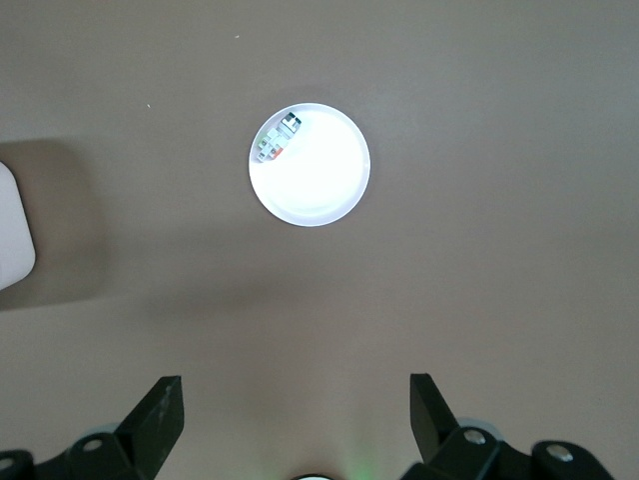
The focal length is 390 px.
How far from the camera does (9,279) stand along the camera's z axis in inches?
21.55

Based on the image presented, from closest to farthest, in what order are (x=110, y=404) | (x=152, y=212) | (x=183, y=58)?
(x=183, y=58) < (x=152, y=212) < (x=110, y=404)

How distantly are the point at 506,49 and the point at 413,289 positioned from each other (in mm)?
399

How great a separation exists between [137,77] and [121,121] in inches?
2.73

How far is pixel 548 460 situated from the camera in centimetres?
9.3

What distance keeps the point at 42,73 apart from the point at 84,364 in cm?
46.4

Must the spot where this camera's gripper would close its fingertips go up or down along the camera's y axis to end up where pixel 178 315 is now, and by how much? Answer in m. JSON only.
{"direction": "down", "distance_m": 0.063}

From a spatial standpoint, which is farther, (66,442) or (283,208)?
(66,442)

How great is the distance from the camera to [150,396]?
0.428 feet

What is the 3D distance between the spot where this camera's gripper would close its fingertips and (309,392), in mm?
555

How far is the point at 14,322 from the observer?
0.632 meters

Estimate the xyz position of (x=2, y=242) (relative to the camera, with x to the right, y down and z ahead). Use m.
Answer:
(-0.440, 0.001, 0.528)

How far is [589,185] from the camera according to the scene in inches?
24.72

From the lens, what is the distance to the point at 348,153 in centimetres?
59.8

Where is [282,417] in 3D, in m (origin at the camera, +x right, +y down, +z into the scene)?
(-0.071, 0.314, 0.686)

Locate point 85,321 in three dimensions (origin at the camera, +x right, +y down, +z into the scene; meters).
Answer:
(-0.393, 0.133, 0.637)

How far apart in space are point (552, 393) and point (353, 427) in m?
0.369

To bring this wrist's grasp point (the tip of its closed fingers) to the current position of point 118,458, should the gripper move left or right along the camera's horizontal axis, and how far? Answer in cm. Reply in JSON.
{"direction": "left", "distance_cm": 4.2}

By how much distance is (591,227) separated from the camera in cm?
64.2

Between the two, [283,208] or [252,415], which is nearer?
[283,208]

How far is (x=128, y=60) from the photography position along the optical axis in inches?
22.16

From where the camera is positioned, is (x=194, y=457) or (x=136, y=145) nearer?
(x=136, y=145)

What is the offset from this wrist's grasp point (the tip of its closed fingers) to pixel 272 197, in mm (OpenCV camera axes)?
(-67, -128, 440)

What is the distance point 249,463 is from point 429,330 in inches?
16.10

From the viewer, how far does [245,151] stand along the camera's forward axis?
1.954 ft

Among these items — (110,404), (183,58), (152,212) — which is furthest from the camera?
(110,404)

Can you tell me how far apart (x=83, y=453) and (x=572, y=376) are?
812 mm
